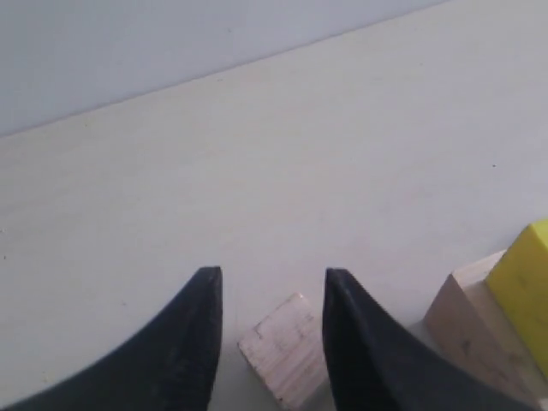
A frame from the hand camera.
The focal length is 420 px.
> For my depth test, please say which of the spot at pixel x=298, y=132 and the spot at pixel x=387, y=222 is the farther object.
The spot at pixel x=298, y=132.
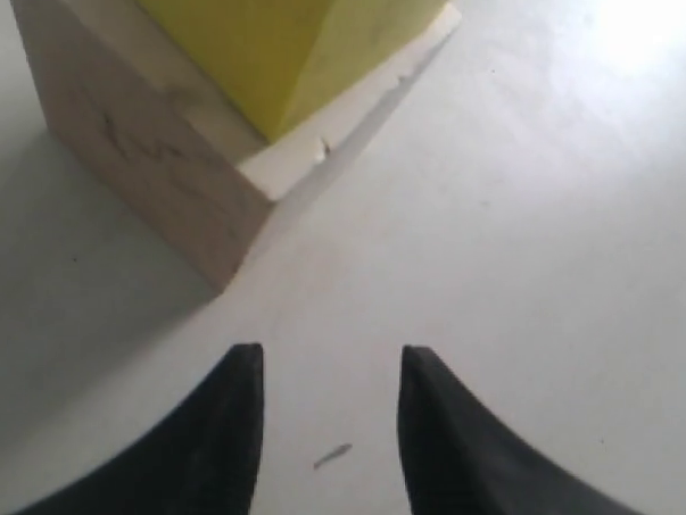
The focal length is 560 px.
> For my depth test, please say which of the spot at pixel x=46, y=164 and the spot at pixel x=589, y=111 is the farther object.
The spot at pixel x=589, y=111.
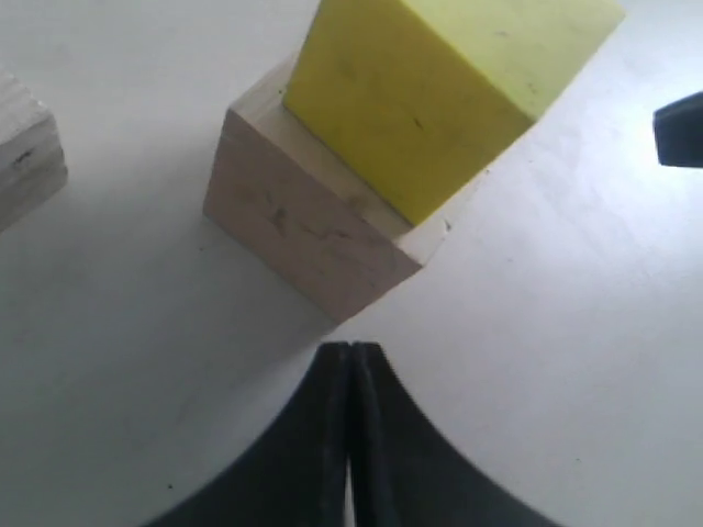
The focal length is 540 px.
> For my depth test, please say which of the spot at pixel x=308, y=135 and the spot at pixel x=646, y=129 is the farther object.
The spot at pixel x=646, y=129.
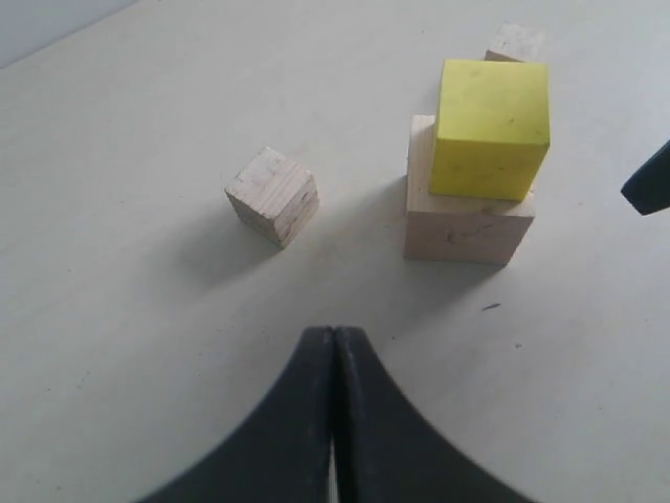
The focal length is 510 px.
> For my depth test, please say which of the spot at pixel x=286, y=415 and the spot at pixel x=43, y=263 is the farther object.
The spot at pixel x=43, y=263.
